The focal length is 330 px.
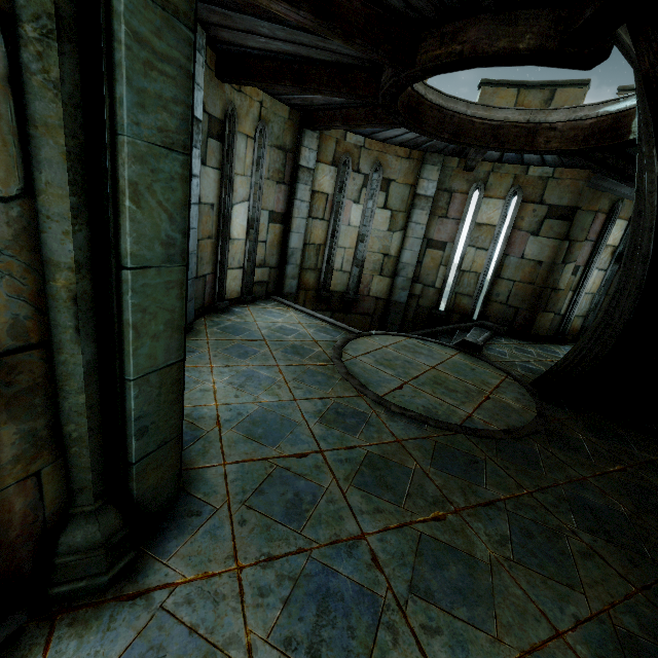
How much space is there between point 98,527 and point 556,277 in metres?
9.73

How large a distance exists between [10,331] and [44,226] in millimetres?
448

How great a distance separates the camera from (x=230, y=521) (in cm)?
243

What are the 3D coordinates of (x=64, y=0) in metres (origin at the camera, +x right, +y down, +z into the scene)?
(-0.91, -1.13, 1.13)

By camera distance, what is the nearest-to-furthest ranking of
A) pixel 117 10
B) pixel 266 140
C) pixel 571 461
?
pixel 117 10 < pixel 571 461 < pixel 266 140

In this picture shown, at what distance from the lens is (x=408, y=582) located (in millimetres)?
2242

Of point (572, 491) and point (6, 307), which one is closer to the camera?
point (6, 307)

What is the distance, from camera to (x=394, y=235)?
30.3 feet

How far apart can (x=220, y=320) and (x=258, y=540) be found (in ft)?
14.9

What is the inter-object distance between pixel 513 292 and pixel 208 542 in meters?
8.84

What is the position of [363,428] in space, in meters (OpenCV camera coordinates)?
(0.40, 1.15, 3.81)

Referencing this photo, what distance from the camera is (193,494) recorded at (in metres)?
2.60

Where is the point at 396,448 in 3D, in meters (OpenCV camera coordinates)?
(0.73, 1.30, 3.57)

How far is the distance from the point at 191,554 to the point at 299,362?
3165mm

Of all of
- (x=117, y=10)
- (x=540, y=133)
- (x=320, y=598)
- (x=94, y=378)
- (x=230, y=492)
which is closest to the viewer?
(x=117, y=10)

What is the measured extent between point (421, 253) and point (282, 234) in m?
4.01

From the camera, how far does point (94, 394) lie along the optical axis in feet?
5.42

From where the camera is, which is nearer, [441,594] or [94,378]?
[94,378]

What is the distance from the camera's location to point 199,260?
573 cm

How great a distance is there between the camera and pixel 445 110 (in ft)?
18.8

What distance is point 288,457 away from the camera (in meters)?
3.16

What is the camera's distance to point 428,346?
22.6 feet

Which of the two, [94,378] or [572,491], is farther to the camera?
[572,491]
